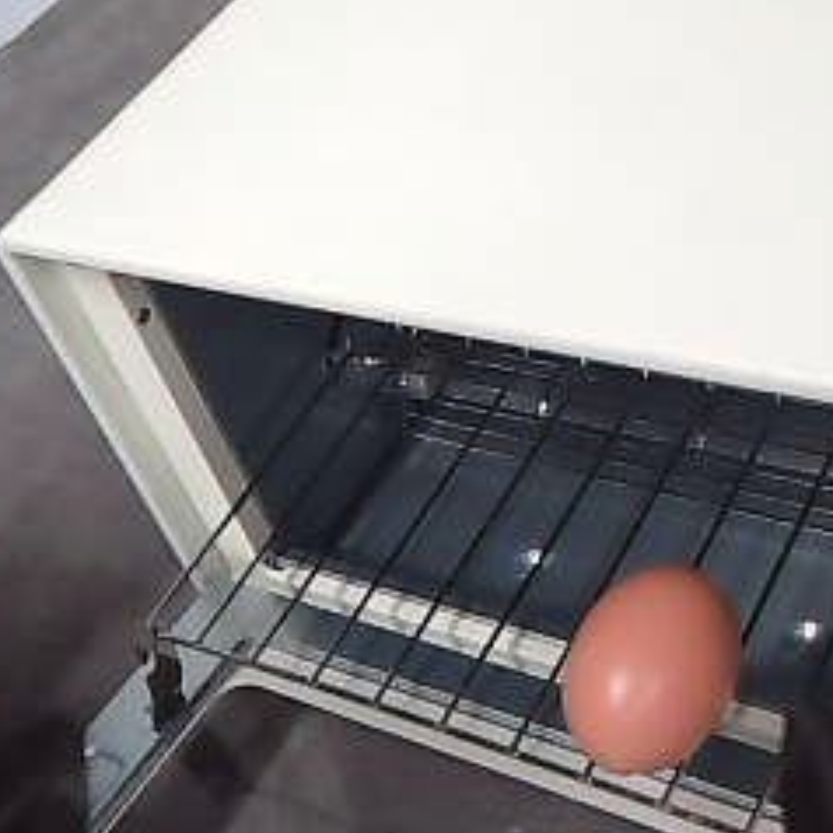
Width-wise, the egg comes in at 1.8 inches.
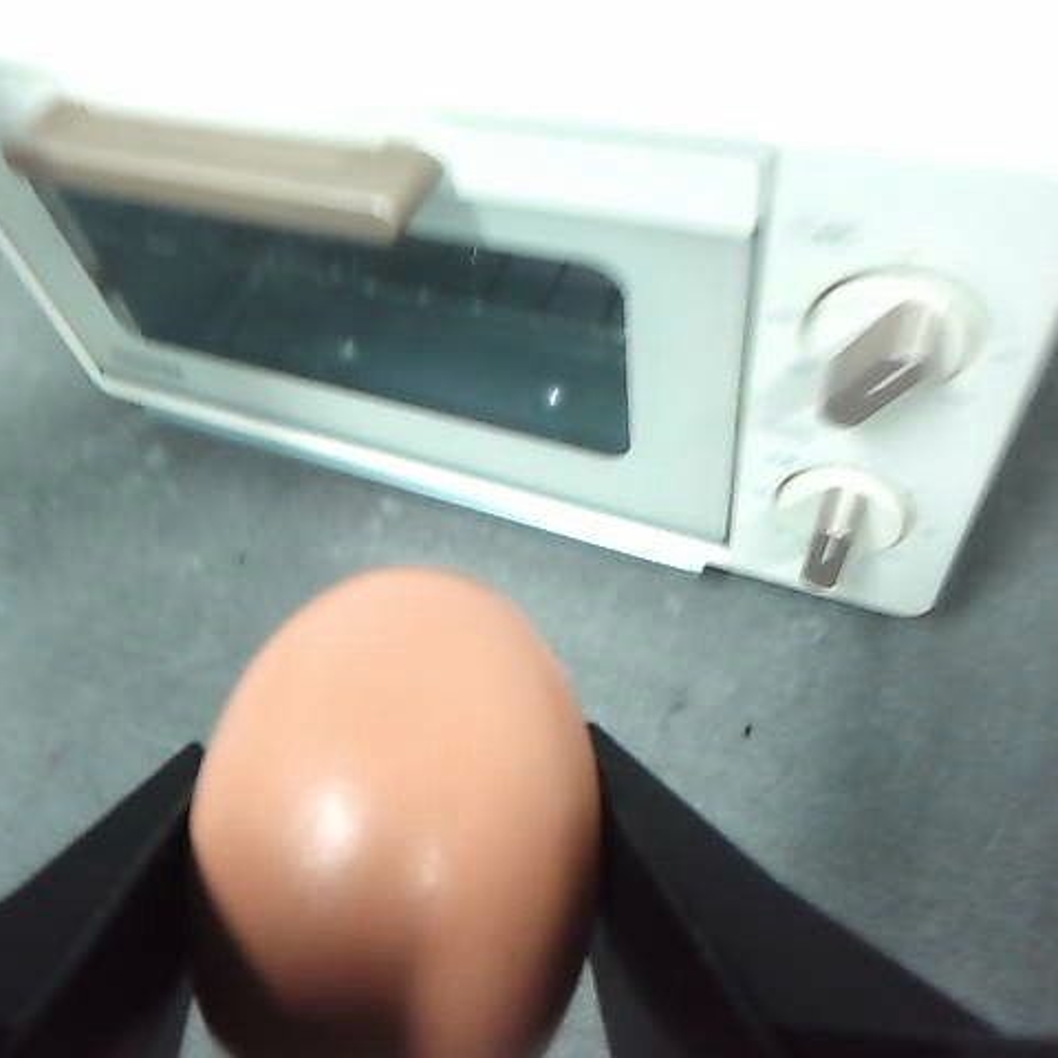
Width-wise, the beige handle comes in at 0.9 inches.
